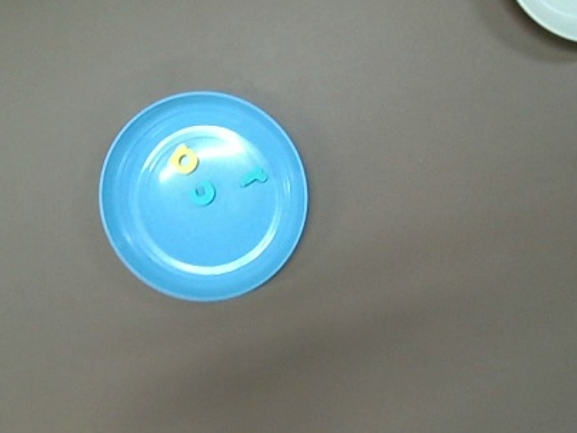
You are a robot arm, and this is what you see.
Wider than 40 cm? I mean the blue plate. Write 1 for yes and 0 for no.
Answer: 0
